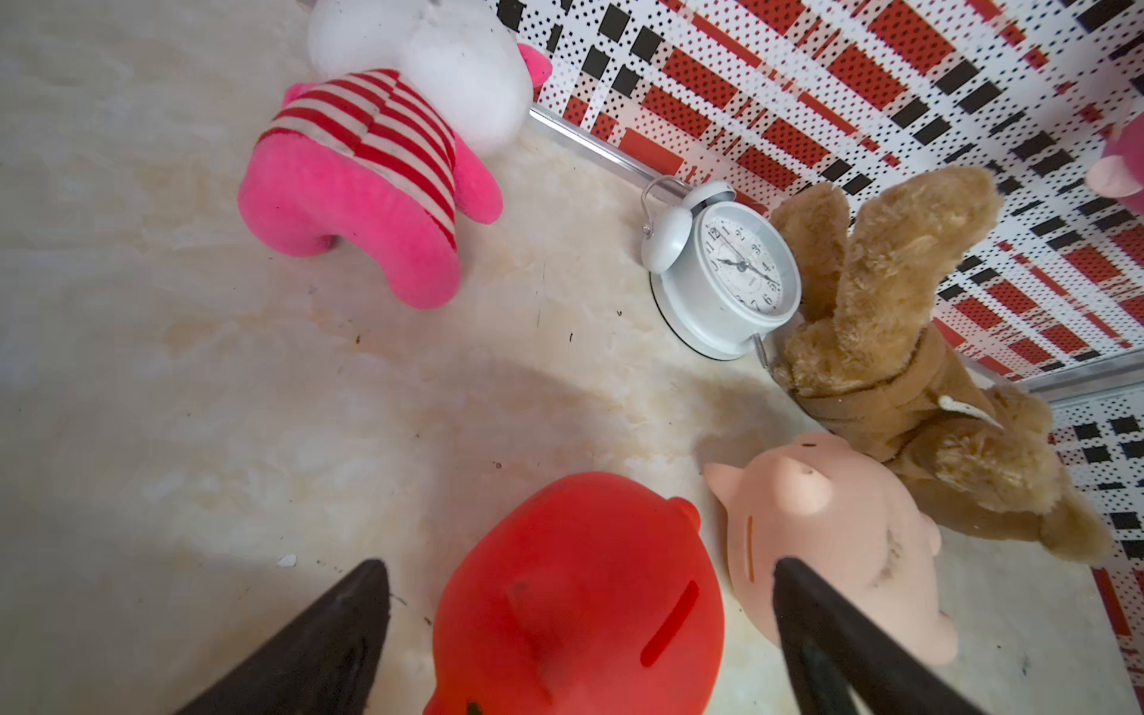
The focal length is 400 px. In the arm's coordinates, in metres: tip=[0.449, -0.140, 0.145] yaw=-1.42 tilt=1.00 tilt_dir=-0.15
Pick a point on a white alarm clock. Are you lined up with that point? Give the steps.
White alarm clock: pixel (717, 257)
Going straight down, the gripper lands at: (528, 578)
Error right in the picture ≈ 0.154 m
Error up in the picture ≈ 0.202 m
Picture right, in the arm's axes = (cos(yaw), sin(yaw)) = (cos(-1.42), sin(-1.42)) = (0.150, -0.989)
Picture up, in the arm's axes = (-sin(yaw), cos(yaw)) = (0.989, 0.150)
Move = error right × picture right + error up × picture up = 0.154 × (0.150, -0.989) + 0.202 × (0.989, 0.150) = (0.223, -0.122) m
Target = tip + move = (0.449, -0.140) + (0.223, -0.122) = (0.672, -0.262) m
Length of the move = √(0.223² + (-0.122)²) = 0.254 m
Lined up (within 0.02 m)? 0.254 ≥ 0.02, so no
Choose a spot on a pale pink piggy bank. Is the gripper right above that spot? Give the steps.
Pale pink piggy bank: pixel (816, 504)
Going straight down, the gripper lands at: (528, 578)
Error right in the picture ≈ 0.158 m
Error up in the picture ≈ 0.030 m
Picture right, in the arm's axes = (cos(yaw), sin(yaw)) = (cos(-1.42), sin(-1.42)) = (0.150, -0.989)
Picture up, in the arm's axes = (-sin(yaw), cos(yaw)) = (0.989, 0.150)
Move = error right × picture right + error up × picture up = 0.158 × (0.150, -0.989) + 0.030 × (0.989, 0.150) = (0.053, -0.152) m
Target = tip + move = (0.449, -0.140) + (0.053, -0.152) = (0.502, -0.292) m
Length of the move = √(0.053² + (-0.152)²) = 0.161 m
Lined up (within 0.02 m)? 0.161 ≥ 0.02, so no
